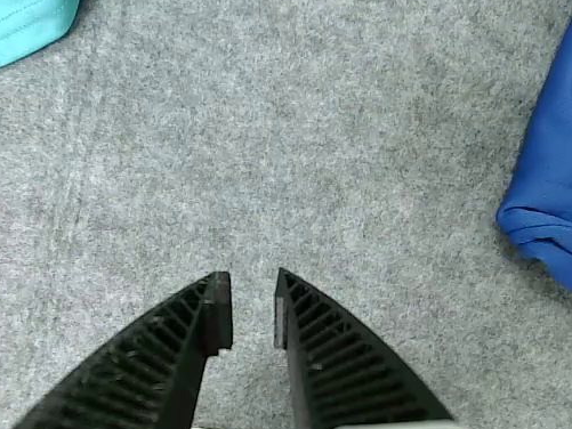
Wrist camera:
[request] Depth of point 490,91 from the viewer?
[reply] 256 millimeters.
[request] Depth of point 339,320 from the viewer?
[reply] 113 millimeters.
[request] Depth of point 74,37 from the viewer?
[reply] 236 millimeters.
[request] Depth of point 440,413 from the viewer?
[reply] 86 millimeters.
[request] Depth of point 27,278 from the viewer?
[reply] 259 millimeters.
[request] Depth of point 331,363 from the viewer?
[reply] 98 millimeters.
